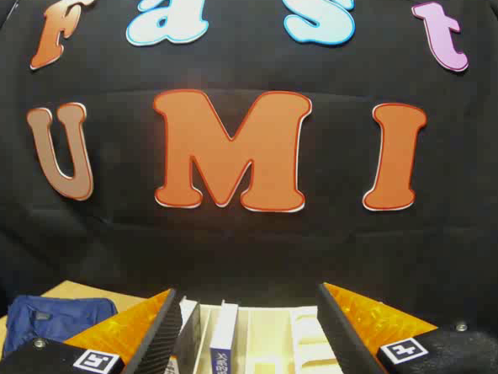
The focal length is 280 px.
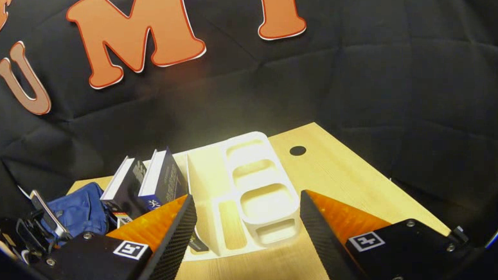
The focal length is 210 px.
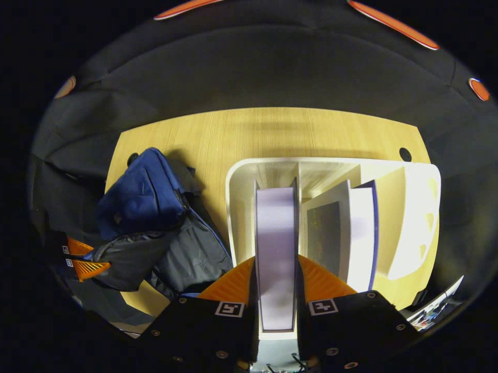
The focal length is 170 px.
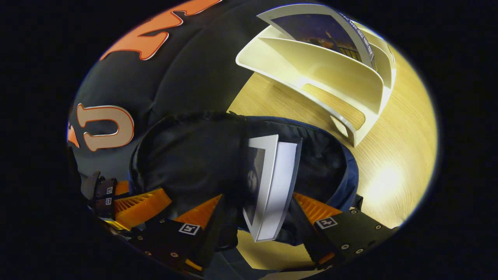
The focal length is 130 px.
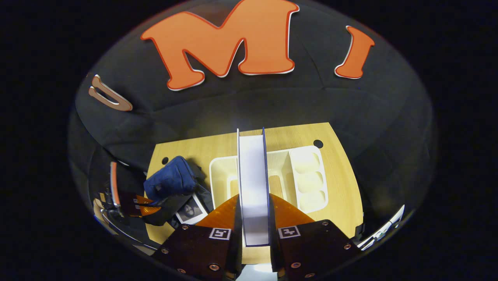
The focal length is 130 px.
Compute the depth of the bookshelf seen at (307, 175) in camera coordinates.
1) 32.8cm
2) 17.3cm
1) 32.8cm
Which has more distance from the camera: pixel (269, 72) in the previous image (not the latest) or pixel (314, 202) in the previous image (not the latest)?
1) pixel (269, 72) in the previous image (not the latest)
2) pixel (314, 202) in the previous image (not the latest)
1) pixel (269, 72) in the previous image (not the latest)
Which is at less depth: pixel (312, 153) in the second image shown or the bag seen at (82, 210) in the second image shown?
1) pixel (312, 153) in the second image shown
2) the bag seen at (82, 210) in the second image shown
2) the bag seen at (82, 210) in the second image shown
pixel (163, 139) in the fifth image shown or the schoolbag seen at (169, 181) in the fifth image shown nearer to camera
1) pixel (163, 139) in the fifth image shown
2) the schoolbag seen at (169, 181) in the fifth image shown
2) the schoolbag seen at (169, 181) in the fifth image shown
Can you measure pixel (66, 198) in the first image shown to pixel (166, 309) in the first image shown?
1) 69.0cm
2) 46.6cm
1) 69.0cm
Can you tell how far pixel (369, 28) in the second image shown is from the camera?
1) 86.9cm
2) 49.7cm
2) 49.7cm
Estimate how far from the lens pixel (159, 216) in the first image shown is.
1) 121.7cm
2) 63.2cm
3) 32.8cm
2) 63.2cm
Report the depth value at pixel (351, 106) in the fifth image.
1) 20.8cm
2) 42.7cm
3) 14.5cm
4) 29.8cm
2) 42.7cm
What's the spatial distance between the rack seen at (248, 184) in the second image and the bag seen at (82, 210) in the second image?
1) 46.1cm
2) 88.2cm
1) 46.1cm
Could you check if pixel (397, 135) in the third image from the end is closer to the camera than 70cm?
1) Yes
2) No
1) Yes
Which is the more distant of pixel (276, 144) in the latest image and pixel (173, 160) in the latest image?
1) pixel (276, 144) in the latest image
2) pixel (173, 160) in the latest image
1) pixel (276, 144) in the latest image
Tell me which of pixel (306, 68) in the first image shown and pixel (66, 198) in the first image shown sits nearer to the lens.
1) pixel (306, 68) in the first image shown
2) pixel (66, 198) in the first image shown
1) pixel (306, 68) in the first image shown
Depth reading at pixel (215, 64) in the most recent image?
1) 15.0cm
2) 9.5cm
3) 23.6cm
3) 23.6cm
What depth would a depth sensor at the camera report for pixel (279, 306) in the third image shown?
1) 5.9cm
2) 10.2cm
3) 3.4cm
2) 10.2cm
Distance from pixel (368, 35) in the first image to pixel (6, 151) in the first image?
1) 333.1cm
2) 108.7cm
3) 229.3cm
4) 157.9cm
2) 108.7cm
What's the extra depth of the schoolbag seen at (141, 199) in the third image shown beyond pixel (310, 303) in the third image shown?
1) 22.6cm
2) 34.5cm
1) 22.6cm
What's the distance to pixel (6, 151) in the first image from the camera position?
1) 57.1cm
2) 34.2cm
1) 57.1cm
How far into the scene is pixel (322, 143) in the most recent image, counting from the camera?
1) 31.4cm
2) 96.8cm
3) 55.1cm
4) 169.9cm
3) 55.1cm
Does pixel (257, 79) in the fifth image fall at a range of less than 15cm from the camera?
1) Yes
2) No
2) No
